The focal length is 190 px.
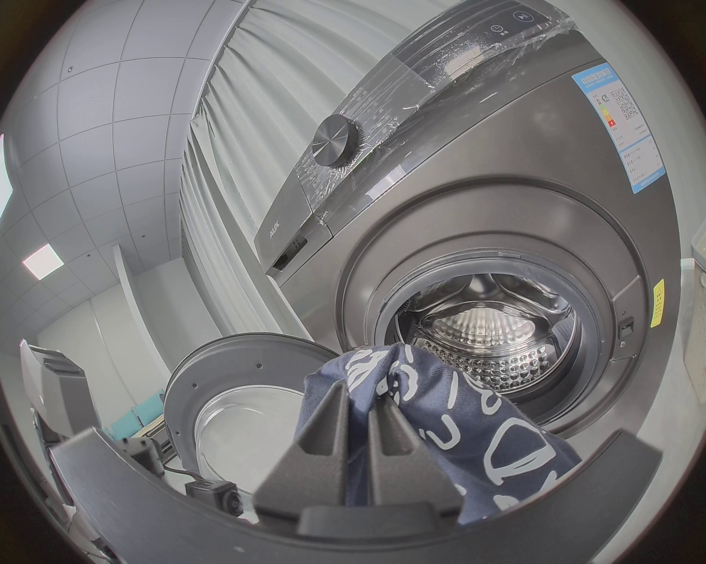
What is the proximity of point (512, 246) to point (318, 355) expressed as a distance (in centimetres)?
30.9

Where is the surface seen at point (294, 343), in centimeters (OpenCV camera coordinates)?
(-10.1, 10.5, 30.7)

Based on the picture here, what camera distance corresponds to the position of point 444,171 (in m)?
0.147

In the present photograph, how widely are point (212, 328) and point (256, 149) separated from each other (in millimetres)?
3569

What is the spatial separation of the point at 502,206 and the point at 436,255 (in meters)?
0.083

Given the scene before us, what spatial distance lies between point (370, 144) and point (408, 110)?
0.161ft

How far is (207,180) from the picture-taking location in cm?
120.5

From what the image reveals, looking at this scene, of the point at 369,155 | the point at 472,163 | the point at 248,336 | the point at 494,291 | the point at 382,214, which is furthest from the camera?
the point at 494,291

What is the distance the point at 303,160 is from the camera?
0.230 meters

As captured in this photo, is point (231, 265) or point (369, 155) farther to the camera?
point (231, 265)

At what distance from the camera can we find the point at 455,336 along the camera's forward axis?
1.703 ft

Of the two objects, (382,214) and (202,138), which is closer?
(382,214)

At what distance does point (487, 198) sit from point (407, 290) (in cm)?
13.2

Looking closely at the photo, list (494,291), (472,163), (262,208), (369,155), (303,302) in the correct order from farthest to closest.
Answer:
(262,208), (494,291), (303,302), (369,155), (472,163)

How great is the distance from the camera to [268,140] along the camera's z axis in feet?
2.853

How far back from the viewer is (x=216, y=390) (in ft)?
0.827

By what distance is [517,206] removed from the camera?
0.129 meters

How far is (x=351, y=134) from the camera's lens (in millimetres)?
163

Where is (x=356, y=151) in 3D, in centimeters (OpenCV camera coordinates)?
(0.3, -13.6, 17.5)

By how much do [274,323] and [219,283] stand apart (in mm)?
1043

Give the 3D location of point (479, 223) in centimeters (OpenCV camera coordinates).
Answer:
(12.0, -5.6, 15.8)

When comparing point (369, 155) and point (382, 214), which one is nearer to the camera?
point (369, 155)

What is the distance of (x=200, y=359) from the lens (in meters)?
0.252
